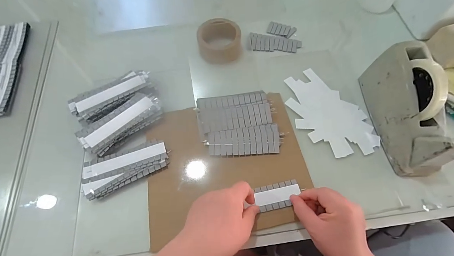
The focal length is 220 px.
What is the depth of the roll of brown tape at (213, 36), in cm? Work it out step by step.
Opposite edges: (218, 18), (218, 63)
Physical size ≈ 10.1 cm
Apparent size = 63 - 18 = 45 px
Depth = focal length * physical size / apparent size = 220 * 10.1 / 45 = 49.4 cm
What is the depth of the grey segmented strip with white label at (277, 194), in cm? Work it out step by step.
Opposite edges: (255, 201), (301, 190)
Physical size ≈ 7.8 cm
Apparent size = sqrt((301 - 255)^2 + (201 - 190)^2) = 47 px
Depth = focal length * physical size / apparent size = 220 * 7.8 / 47 = 36.5 cm
